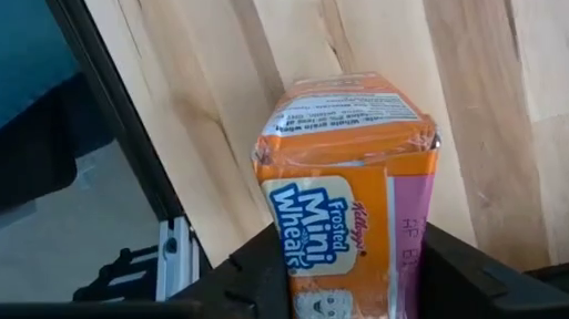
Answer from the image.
Is distance camera to point (503, 123) smaller than 3 inches? True or false?
False
Distance of point (503, 123) relative to point (233, 122)?
6.4 inches
Which of point (499, 284) or point (194, 253) is the shorter distance from the camera?
Point (499, 284)
